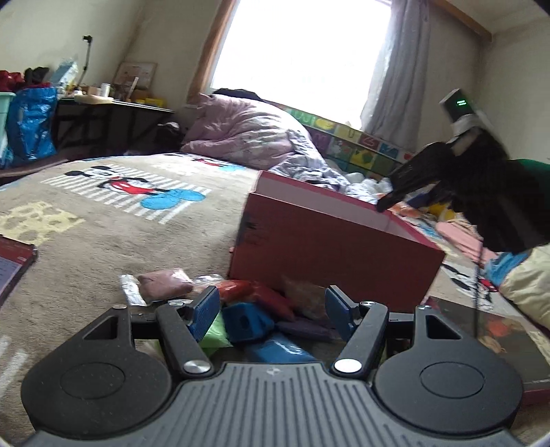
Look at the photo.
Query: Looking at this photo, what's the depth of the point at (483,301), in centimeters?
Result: Roughly 45 centimeters from the viewpoint.
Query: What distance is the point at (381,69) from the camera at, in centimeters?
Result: Roughly 149 centimeters from the viewpoint.
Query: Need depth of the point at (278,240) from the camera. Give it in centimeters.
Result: 28 centimeters.
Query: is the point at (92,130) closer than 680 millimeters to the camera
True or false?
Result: False
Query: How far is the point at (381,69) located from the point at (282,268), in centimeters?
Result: 187 centimeters or so.
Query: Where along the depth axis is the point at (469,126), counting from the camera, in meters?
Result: The point at (469,126) sits about 0.18 meters away.
